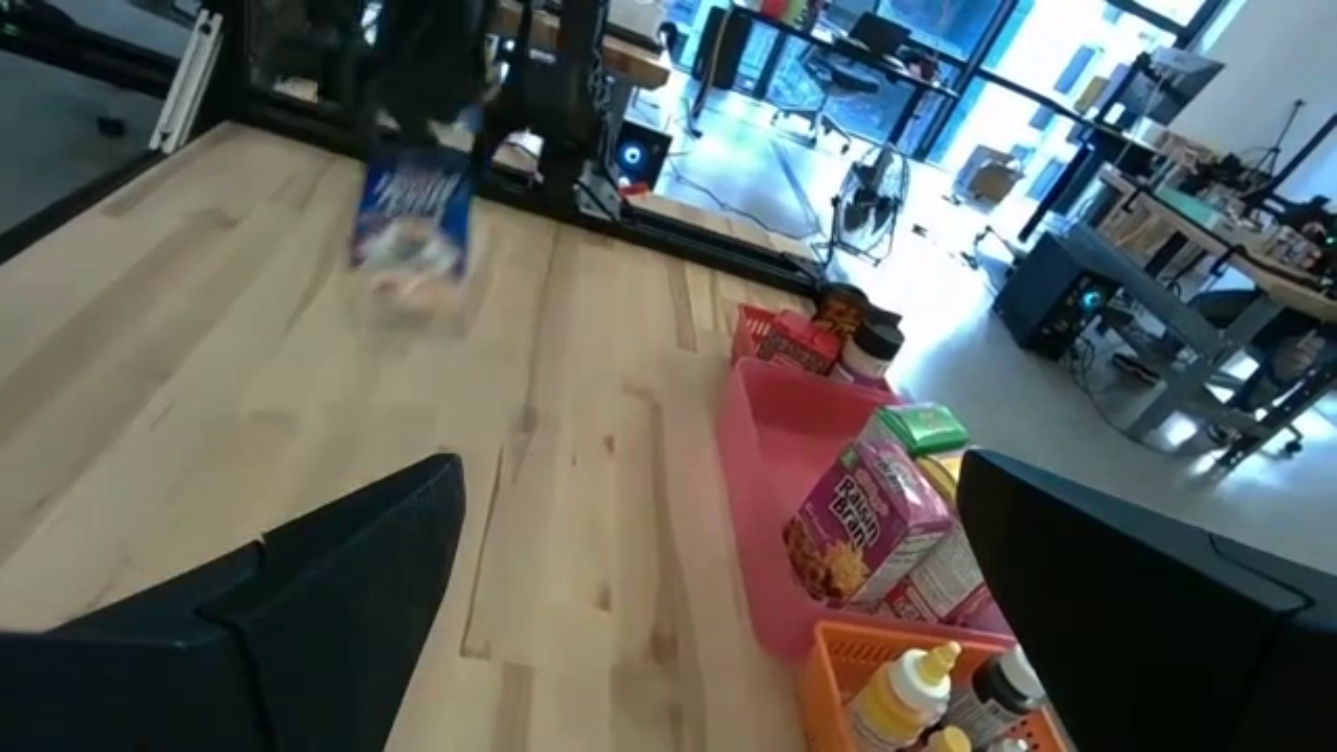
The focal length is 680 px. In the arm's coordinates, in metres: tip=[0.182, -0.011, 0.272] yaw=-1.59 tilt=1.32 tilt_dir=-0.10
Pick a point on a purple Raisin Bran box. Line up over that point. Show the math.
Purple Raisin Bran box: pixel (870, 521)
Where the gripper would land: below the image
Gap right in the image: about 0.192 m
Gap up in the image: about 0.219 m
Image right, in the arm's axes = (cos(yaw), sin(yaw)) = (cos(-1.59), sin(-1.59)) = (-0.019, -1.000)
Image up, in the arm's axes = (-sin(yaw), cos(yaw)) = (1.000, -0.019)
Move = gap right * image right + gap up * image up = 0.192 * (-0.019, -1.000) + 0.219 * (1.000, -0.019) = (0.215, -0.196) m
New position = tip + move = (0.182, -0.011) + (0.215, -0.196) = (0.397, -0.207) m
Length of the move = sqrt(0.215^2 + (-0.196)^2) = 0.291 m
Already lined up (within 0.02 m)? 0.291 >= 0.02, so no
